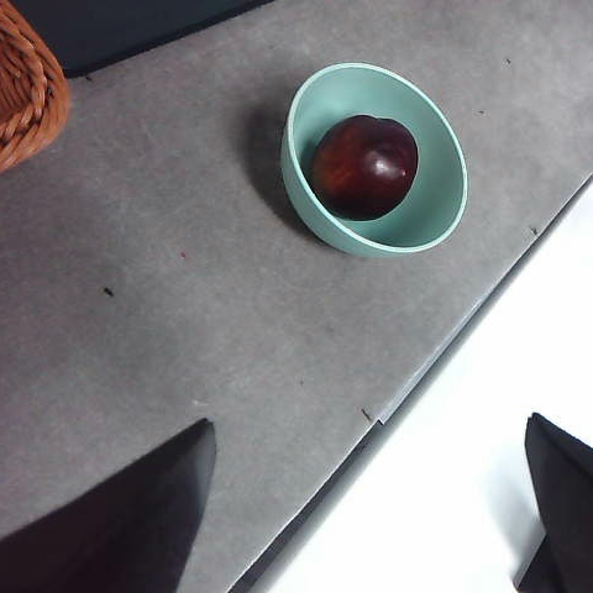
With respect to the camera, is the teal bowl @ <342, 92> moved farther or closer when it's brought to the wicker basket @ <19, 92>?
closer
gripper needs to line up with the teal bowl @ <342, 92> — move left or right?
left
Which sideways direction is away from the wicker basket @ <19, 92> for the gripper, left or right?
right
